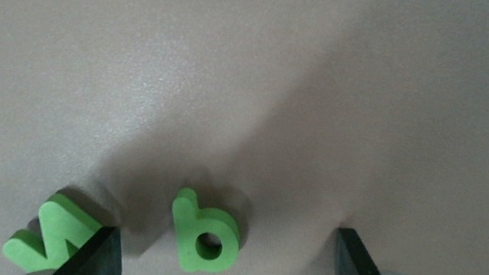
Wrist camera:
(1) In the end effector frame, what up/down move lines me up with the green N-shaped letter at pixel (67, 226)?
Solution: Up: 17mm
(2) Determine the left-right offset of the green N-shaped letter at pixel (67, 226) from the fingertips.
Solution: Left: 63mm
